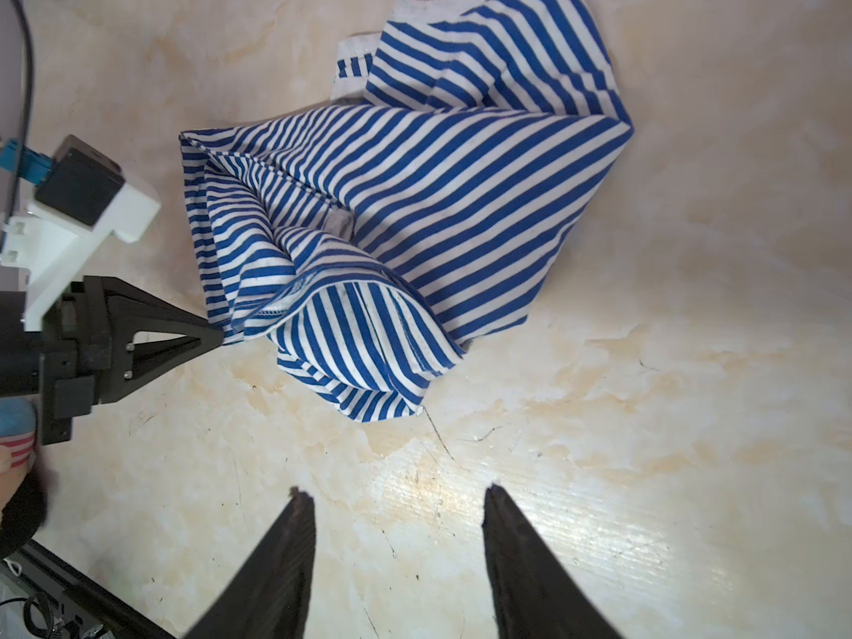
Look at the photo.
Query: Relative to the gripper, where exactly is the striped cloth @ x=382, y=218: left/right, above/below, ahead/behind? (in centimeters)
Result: 0.7cm to the left; 3.6cm up; 14.4cm forward
